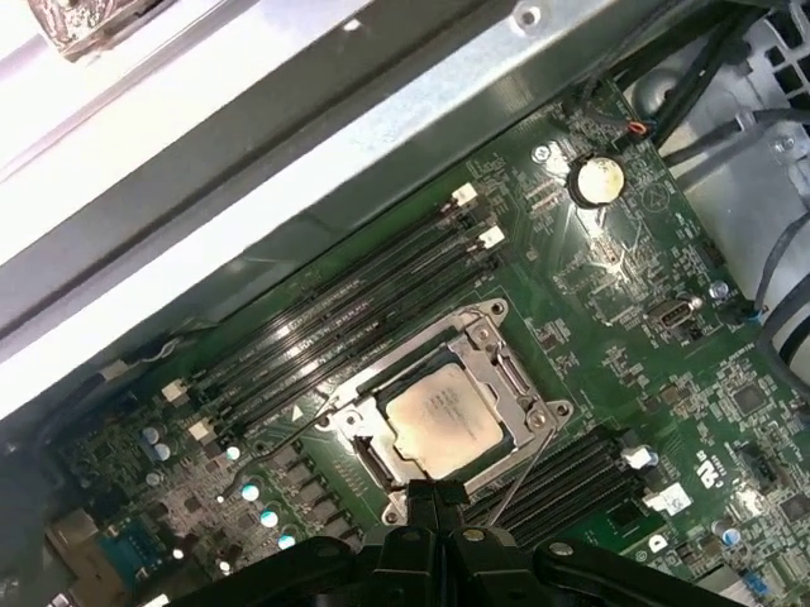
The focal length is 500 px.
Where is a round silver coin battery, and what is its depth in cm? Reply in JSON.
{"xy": [595, 180], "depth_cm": 21.7}
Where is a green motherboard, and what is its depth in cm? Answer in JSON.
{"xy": [634, 272], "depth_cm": 22.7}
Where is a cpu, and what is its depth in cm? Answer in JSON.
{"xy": [442, 426], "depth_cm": 22.5}
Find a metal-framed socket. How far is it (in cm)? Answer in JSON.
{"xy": [495, 357], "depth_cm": 22.6}
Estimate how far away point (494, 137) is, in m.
0.22
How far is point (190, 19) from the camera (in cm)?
24.0
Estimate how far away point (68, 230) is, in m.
0.07
